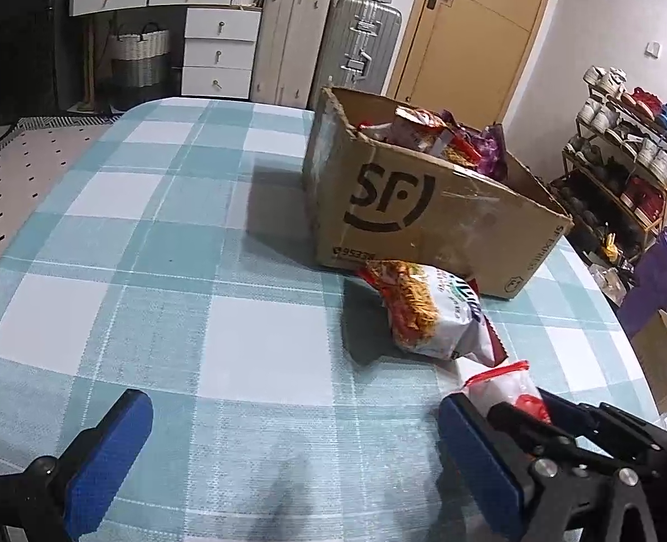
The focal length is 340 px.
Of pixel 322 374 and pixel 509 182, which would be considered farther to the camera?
pixel 509 182

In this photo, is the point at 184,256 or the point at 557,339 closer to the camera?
the point at 184,256

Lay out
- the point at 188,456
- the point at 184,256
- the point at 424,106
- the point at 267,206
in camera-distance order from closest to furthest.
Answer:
1. the point at 188,456
2. the point at 184,256
3. the point at 267,206
4. the point at 424,106

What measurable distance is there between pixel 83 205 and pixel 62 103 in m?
1.815

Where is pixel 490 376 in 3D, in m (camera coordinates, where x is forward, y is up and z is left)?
(0.184, -0.061, -0.096)

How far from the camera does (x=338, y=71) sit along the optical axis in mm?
1475

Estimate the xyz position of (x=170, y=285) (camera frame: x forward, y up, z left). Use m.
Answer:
(0.212, -0.009, 0.108)

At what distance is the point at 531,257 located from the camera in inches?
10.08

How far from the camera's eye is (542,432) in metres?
0.133

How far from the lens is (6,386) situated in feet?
0.399

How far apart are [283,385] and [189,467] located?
70 mm

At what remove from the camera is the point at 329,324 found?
0.738 ft

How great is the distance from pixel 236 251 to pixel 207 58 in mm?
1574

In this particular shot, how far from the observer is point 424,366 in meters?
0.220

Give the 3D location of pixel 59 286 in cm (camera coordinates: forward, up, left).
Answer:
(18.1, -0.7, 18.7)

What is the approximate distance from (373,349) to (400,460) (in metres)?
0.075

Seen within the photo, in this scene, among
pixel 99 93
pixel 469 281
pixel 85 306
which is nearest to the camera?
pixel 85 306

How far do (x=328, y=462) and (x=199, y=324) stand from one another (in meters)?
0.112

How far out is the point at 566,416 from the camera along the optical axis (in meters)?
0.163

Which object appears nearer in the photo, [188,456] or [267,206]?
[188,456]

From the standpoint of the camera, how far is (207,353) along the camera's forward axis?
0.185m

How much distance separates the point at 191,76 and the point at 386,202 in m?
1.657

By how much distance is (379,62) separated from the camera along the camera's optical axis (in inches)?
57.30
